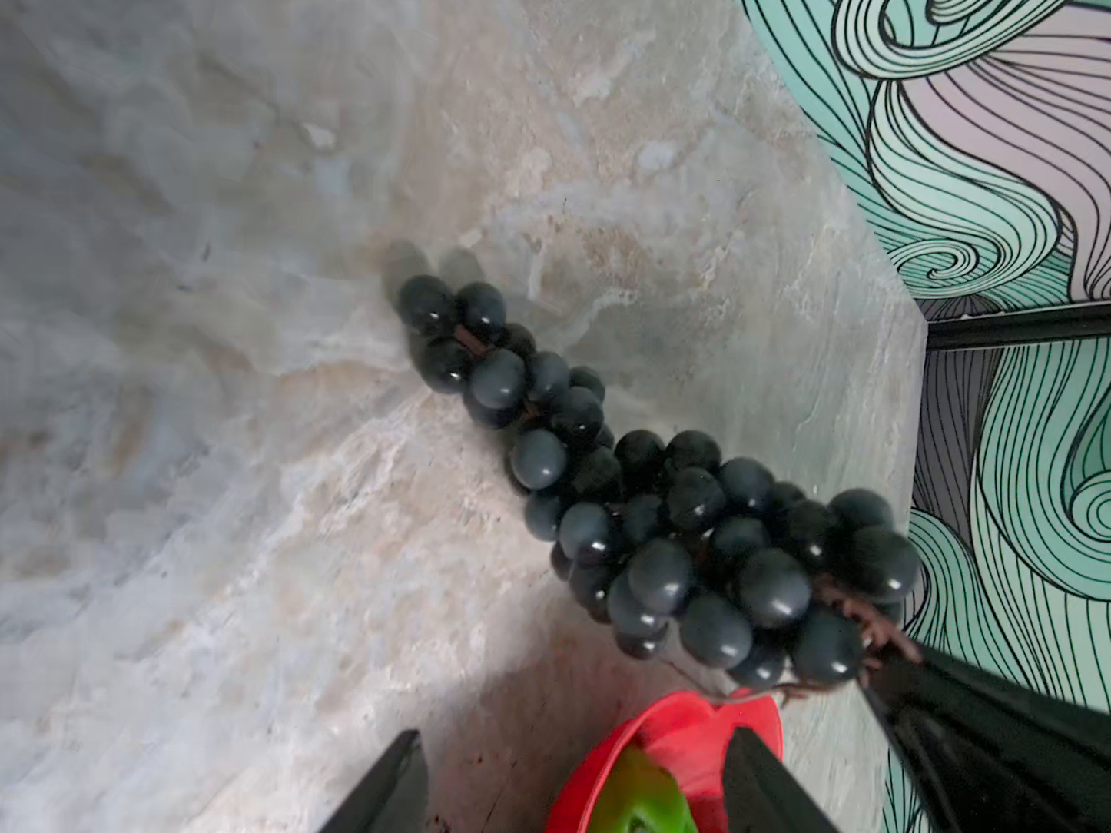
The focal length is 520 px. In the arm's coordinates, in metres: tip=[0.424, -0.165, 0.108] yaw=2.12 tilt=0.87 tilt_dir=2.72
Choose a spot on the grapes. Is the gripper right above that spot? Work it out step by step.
Grapes: at (646, 499)
Spot straight below the gripper: (352, 620)
Offset right in the picture ≈ 0.065 m
Offset up in the picture ≈ 0.037 m
Picture right, in the arm's axes = (cos(yaw), sin(yaw)) = (cos(2.12), sin(2.12)) = (-0.522, 0.853)
Picture up, in the arm's axes = (-sin(yaw), cos(yaw)) = (-0.853, -0.522)
Move = offset right · picture right + offset up · picture up = 0.065 · (-0.522, 0.853) + 0.037 · (-0.853, -0.522) = (-0.065, 0.036) m
Target = tip + move = (0.424, -0.165) + (-0.065, 0.036) = (0.359, -0.129) m
Length of the move = √((-0.065)² + 0.036²) = 0.074 m
Lined up (within 0.02 m)? 0.074 ≥ 0.02, so no
